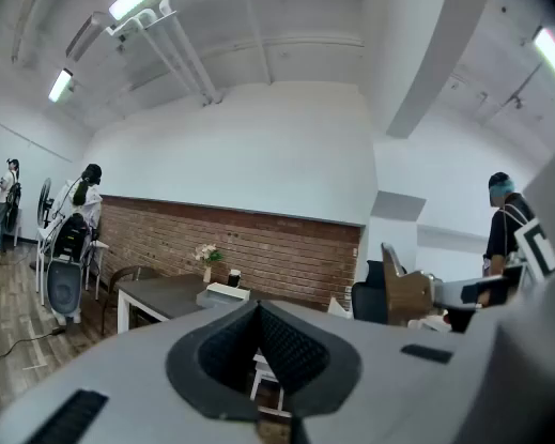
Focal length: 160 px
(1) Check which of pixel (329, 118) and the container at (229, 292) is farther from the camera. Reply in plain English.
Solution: Probably pixel (329, 118).
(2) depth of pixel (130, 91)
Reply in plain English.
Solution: It's roughly 1.54 m from the lens.
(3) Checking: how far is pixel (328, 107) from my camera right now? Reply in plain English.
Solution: 1.42 m.
